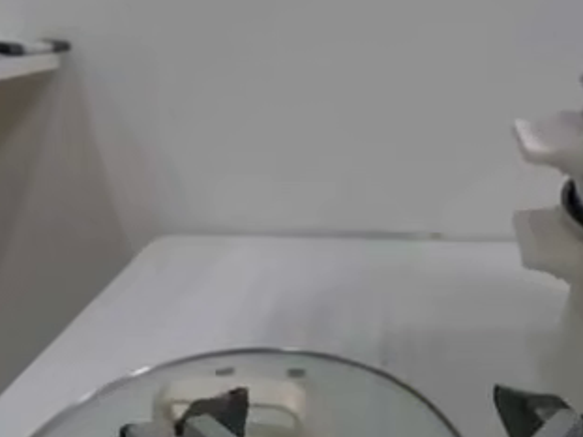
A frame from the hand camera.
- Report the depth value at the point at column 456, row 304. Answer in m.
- 0.554 m.
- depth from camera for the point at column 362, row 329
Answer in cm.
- 52.2 cm.
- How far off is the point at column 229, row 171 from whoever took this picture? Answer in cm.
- 72.2 cm.
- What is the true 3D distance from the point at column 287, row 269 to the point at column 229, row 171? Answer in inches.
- 5.9 in.
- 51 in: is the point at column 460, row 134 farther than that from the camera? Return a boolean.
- False
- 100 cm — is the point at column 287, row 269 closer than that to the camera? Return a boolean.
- True
